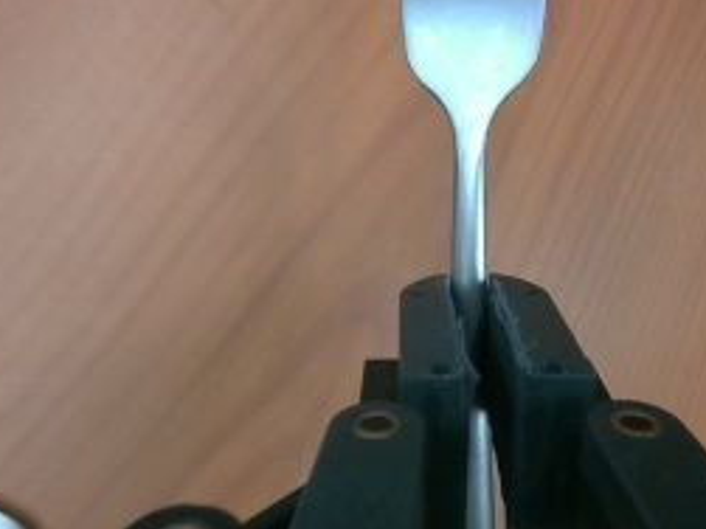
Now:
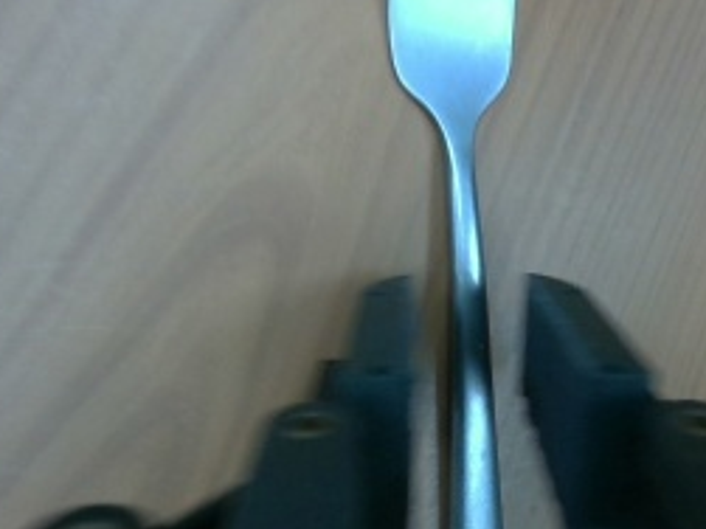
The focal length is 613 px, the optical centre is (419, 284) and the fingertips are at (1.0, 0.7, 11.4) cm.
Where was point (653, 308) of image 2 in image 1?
[641, 391]
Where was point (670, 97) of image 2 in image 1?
[650, 238]
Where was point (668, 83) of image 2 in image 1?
[648, 228]
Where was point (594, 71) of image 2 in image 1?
[597, 218]
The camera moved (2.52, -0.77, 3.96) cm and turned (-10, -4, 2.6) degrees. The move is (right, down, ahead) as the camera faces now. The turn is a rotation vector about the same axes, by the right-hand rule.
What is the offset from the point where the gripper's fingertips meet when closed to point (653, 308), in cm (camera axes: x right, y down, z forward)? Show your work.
In image 1: (641, 391)
Lens distortion: small
Corrected for the turn = (641, 391) rotated by (10, 4, -2.6) degrees = (690, 273)
Shift in x = 690 - 653 = 37 px
Pixels from centre = 690 - 419 = 271 px
Depth = (focal length * move right - pixels from centre * move ahead) / shift = (613 * 2.52 - 271 * 3.96) / 37 = (1544.76 - 1073.16) / 37 = 471.6 / 37 = 12.7 cm
Right of the camera = (x - centre x) * depth / focal length = (653 - 419) * 12.7 / 613 = 4.8 cm
Down from the camera = (y - centre y) * depth / focal length = (308 - 284) * 12.7 / 613 = 0.5 cm
From the fingertips = (right, down, depth) - fingertips = (4.8, 0.5, 12.7) - (1.0, 0.7, 11.4) = (3.8, -0.2, 1.3) cm
Between the fingers? maybe
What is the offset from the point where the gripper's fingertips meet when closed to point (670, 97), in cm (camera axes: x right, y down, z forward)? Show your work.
In image 1: (650, 238)
Lens distortion: small
Corrected for the turn = (650, 238) rotated by (10, 4, -2.6) degrees = (703, 112)
Shift in x = 703 - 670 = 33 px
Pixels from centre = 703 - 419 = 284 px
Depth = (focal length * move right - pixels from centre * move ahead) / shift = (613 * 2.52 - 284 * 3.96) / 33 = (1544.76 - 1124.64) / 33 = 420.12 / 33 = 12.7 cm
Right of the camera = (x - centre x) * depth / focal length = (670 - 419) * 12.7 / 613 = 5.2 cm
Down from the camera = (y - centre y) * depth / focal length = (97 - 284) * 12.7 / 613 = -3.9 cm
From the fingertips = (right, down, depth) - fingertips = (5.2, -3.9, 12.7) - (1.0, 0.7, 11.4) = (4.2, -4.6, 1.3) cm
Between the fingers? no
